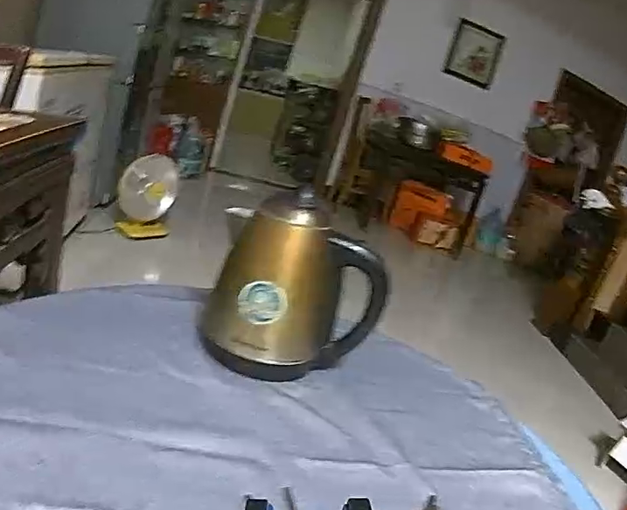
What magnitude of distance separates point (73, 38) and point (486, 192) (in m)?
3.880

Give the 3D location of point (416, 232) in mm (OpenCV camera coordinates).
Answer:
(857, -206, 4452)

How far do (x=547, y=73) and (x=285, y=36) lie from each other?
98.37 inches

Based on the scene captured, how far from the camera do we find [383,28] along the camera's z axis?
14.846 ft

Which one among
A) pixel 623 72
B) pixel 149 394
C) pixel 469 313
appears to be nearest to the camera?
pixel 149 394

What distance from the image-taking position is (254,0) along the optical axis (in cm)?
445.4

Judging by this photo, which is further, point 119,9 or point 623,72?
point 623,72

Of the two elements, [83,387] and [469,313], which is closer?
[83,387]

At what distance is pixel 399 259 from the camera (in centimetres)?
377.4

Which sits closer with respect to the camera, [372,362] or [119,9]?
[372,362]

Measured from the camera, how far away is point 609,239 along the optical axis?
303.5cm

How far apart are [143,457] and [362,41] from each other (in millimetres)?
4690

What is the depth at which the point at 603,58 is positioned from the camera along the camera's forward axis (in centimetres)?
465.3

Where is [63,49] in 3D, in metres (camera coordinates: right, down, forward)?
(-1.356, -1.225, 2.637)

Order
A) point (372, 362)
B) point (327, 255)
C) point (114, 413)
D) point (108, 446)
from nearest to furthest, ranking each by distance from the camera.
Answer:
1. point (108, 446)
2. point (114, 413)
3. point (327, 255)
4. point (372, 362)

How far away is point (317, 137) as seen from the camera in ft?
16.926

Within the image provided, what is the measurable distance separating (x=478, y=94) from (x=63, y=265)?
13.083 ft

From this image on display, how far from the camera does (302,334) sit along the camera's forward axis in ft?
2.135

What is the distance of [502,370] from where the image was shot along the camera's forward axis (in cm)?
250.5

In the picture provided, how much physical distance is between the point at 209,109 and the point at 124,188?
225.4 cm

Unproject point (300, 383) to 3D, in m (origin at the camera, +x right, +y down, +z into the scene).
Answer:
(-0.017, 0.162, 0.665)

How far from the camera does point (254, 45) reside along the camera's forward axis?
15.730ft

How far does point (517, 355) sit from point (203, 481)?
2.634 m
